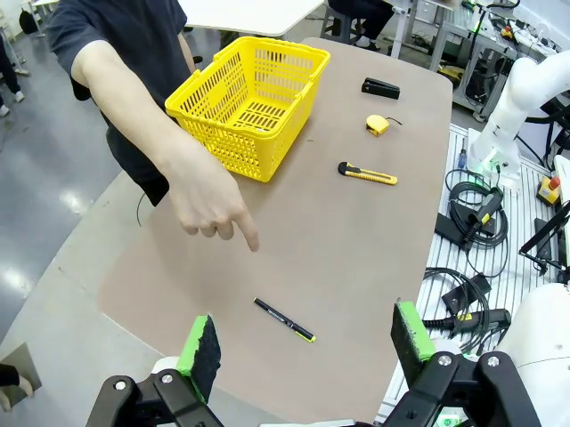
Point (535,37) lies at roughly 1.65 m from the camera.
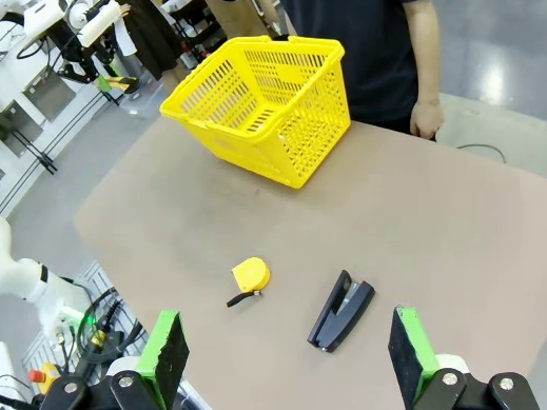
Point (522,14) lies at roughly 2.09 m from the camera.
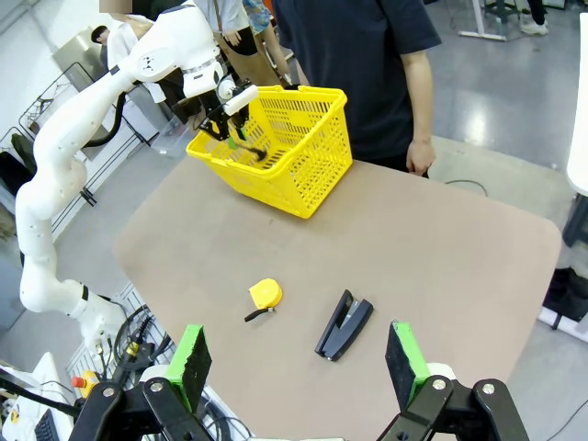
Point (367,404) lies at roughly 0.45 m from the camera.
